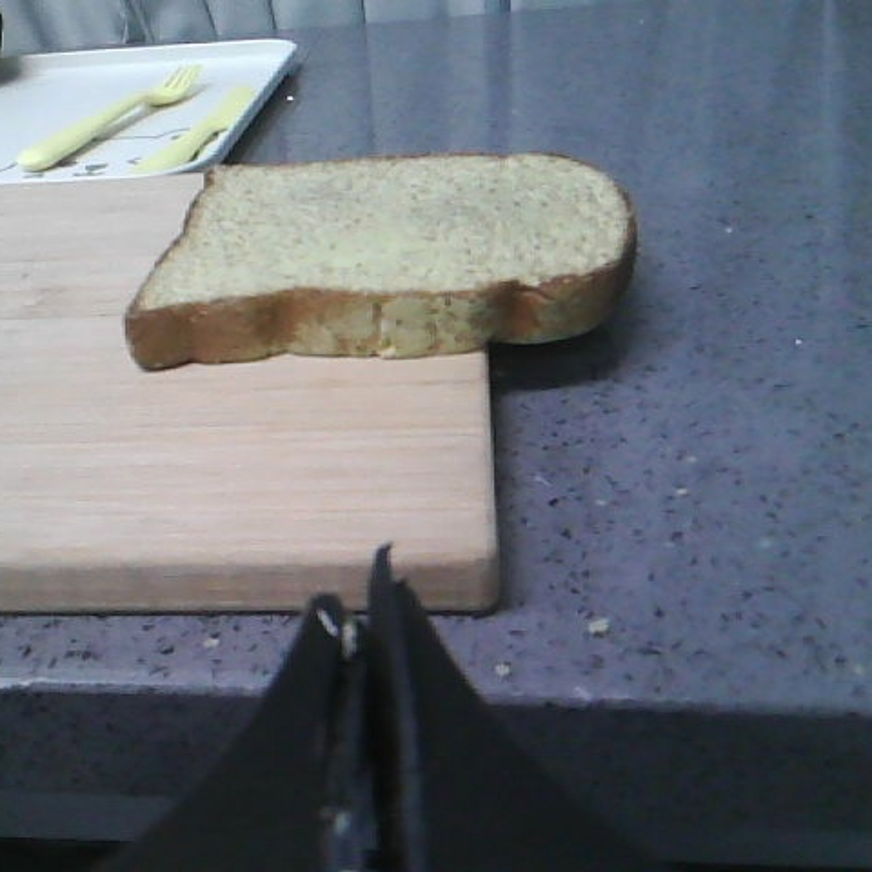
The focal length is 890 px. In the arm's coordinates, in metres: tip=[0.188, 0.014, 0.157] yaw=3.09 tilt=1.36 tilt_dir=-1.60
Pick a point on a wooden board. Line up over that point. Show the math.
Wooden board: pixel (100, 456)
Spot straight below the gripper: below the image
Offset right in the image ≈ -0.068 m
Offset up in the image ≈ 0.099 m
Image right, in the arm's axes = (cos(yaw), sin(yaw)) = (cos(3.09), sin(3.09)) = (-0.999, 0.052)
Image up, in the arm's axes = (-sin(yaw), cos(yaw)) = (-0.052, -0.999)
Move = offset right · image right + offset up · image up = -0.068 · (-0.999, 0.052) + 0.099 · (-0.052, -0.999) = (0.063, -0.102) m
New position = tip + move = (0.188, 0.014) + (0.063, -0.102) = (0.251, -0.088) m
Length of the move = √(0.063² + (-0.102)²) = 0.120 m
Lined up before the move (within 0.02 m)? 0.120 ≥ 0.02, so no
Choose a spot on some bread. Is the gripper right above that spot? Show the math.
Bread: pixel (389, 255)
Spot straight below the gripper: below the image
Offset right in the image ≈ 0.007 m
Offset up in the image ≈ 0.168 m
Image right, in the arm's axes = (cos(yaw), sin(yaw)) = (cos(3.09), sin(3.09)) = (-0.999, 0.052)
Image up, in the arm's axes = (-sin(yaw), cos(yaw)) = (-0.052, -0.999)
Move = offset right · image right + offset up · image up = 0.007 · (-0.999, 0.052) + 0.168 · (-0.052, -0.999) = (-0.016, -0.167) m
New position = tip + move = (0.188, 0.014) + (-0.016, -0.167) = (0.172, -0.153) m
Length of the move = √((-0.016)² + (-0.167)²) = 0.168 m
Lined up (within 0.02 m)? 0.168 ≥ 0.02, so no
